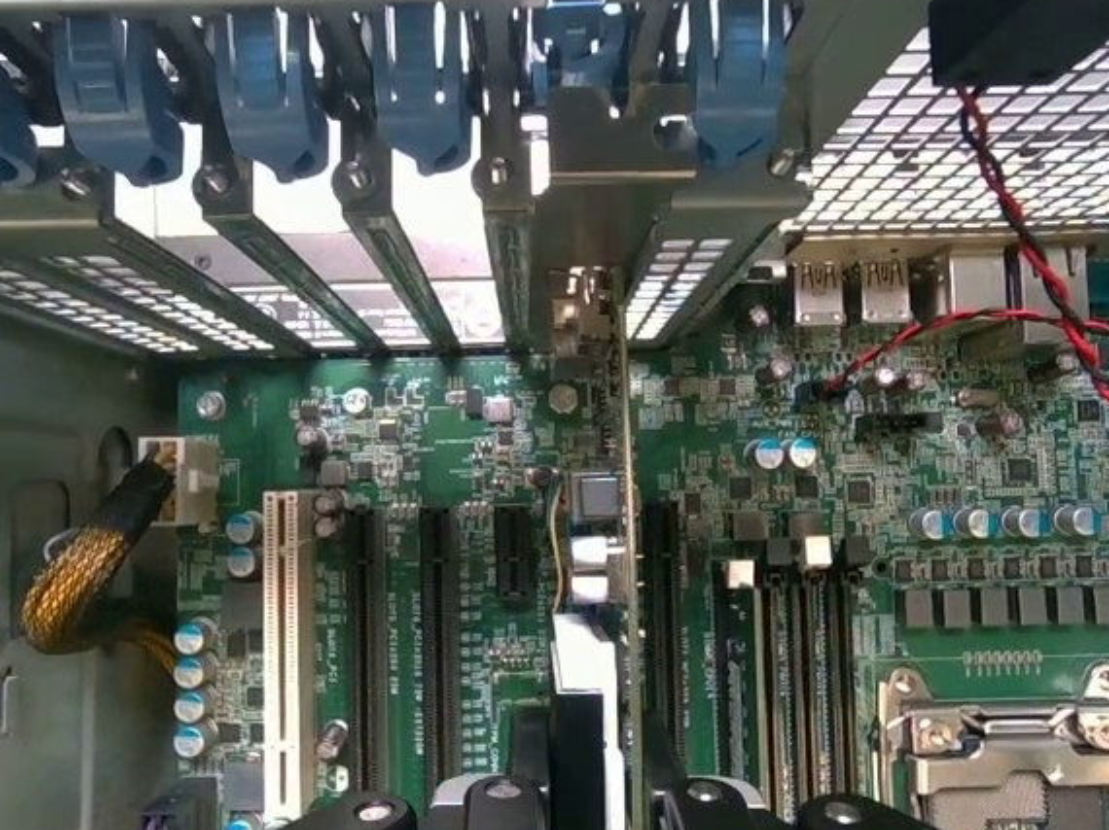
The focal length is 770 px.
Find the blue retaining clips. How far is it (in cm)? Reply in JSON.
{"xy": [413, 80], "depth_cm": 9.6}
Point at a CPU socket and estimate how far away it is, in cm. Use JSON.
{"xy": [1018, 786], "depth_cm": 20.6}
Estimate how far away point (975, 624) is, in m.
0.21
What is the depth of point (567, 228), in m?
0.12
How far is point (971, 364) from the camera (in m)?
0.22
